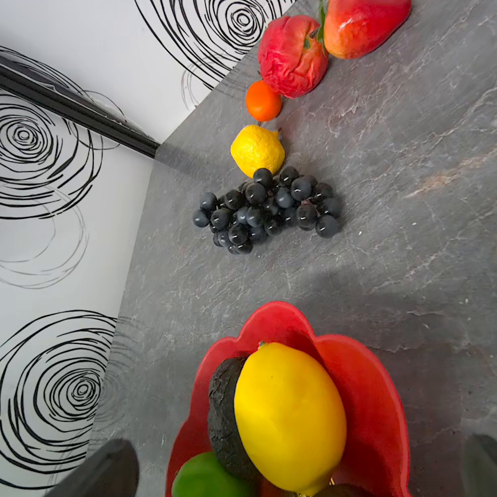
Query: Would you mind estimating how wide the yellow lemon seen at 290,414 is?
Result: 74 mm.
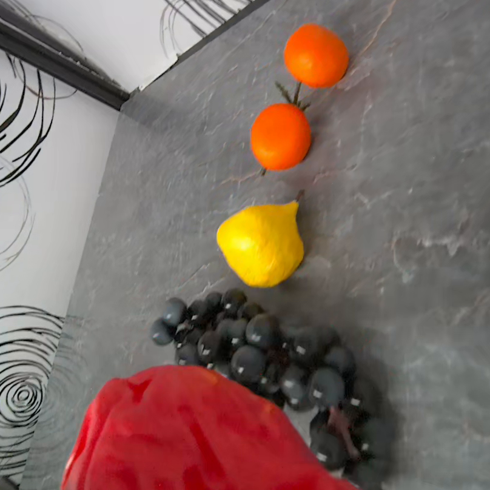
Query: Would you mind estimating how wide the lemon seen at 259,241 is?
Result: 52 mm.
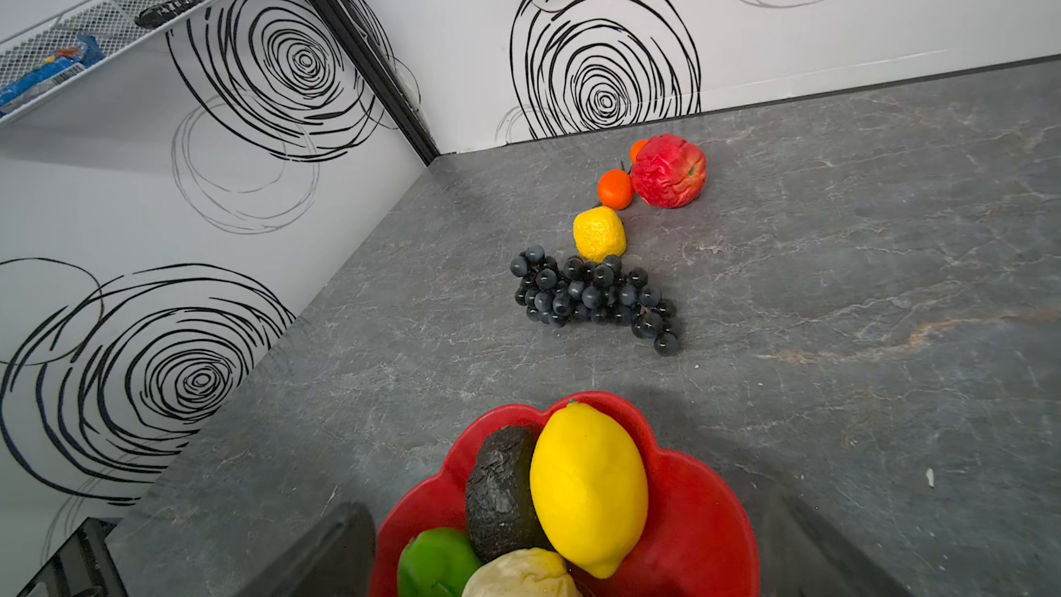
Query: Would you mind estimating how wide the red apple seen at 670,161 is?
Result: 75 mm.
